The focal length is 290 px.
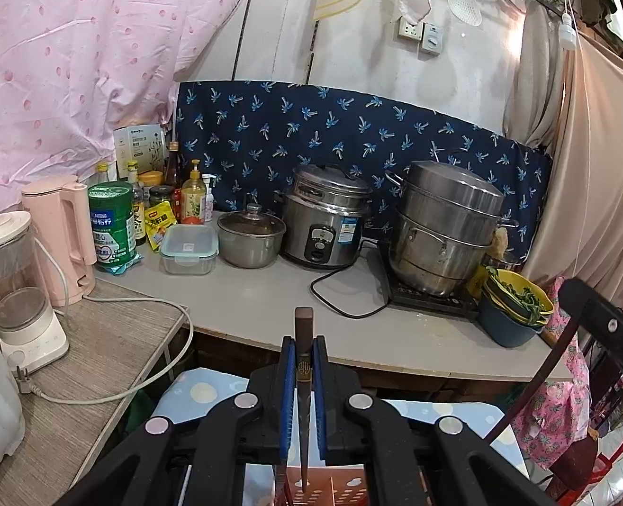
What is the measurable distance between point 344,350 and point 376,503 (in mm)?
535

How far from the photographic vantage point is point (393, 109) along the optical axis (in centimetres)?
86.2

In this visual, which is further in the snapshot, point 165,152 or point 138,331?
point 165,152

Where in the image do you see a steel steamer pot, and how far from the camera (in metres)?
[443, 226], 0.641 metres

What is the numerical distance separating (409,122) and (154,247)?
0.89 meters

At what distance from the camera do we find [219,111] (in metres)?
0.92

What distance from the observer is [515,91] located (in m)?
0.83

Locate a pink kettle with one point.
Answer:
(64, 236)

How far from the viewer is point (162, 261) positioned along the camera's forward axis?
71.1 centimetres

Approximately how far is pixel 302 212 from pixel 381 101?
48.0cm

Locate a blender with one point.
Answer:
[14,288]

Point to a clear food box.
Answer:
(188, 248)

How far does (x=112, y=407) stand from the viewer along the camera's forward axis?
29.3 cm

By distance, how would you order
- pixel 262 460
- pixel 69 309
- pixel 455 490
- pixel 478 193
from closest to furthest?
pixel 455 490, pixel 262 460, pixel 69 309, pixel 478 193

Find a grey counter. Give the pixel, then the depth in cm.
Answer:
[265,302], 64.8 cm

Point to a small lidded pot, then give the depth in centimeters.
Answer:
[251,238], 72.7 centimeters

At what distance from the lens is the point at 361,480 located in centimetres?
24.7

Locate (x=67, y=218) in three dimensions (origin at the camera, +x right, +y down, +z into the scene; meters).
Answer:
(-0.442, -0.070, 0.388)

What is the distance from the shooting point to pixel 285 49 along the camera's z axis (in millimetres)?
898

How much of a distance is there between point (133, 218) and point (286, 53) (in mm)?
800

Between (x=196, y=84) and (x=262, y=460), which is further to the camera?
(x=196, y=84)

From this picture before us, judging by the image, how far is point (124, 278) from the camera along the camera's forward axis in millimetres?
608

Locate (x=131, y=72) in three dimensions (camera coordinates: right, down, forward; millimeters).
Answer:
(-517, -540, 610)
